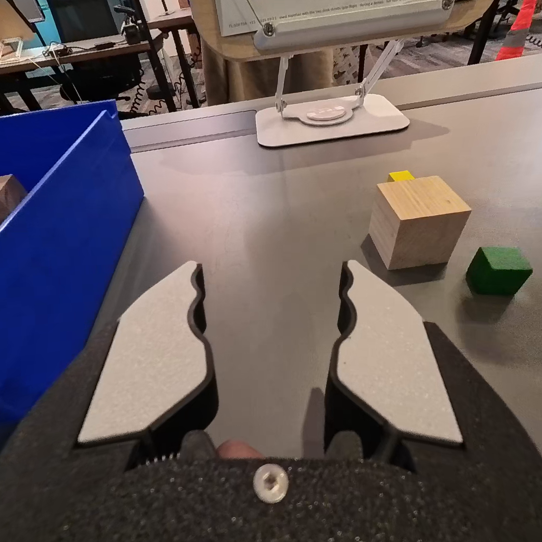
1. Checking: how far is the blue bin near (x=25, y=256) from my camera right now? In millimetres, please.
166 millimeters
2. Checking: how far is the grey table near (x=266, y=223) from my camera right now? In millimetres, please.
303 millimeters
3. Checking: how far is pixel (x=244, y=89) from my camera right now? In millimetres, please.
1479 millimeters
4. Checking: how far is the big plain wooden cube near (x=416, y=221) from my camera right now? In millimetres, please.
203 millimeters
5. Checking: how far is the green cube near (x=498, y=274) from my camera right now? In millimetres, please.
194 millimeters
